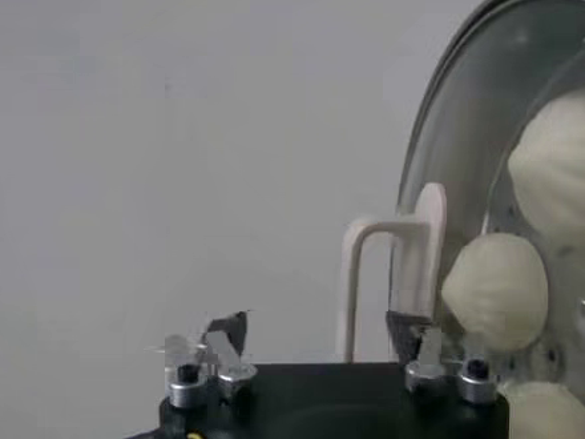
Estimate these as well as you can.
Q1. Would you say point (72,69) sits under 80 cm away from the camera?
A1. Yes

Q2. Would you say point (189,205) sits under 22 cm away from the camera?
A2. No

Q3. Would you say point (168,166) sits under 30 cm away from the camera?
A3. No

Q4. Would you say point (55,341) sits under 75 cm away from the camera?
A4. Yes

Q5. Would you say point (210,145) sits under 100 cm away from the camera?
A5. Yes

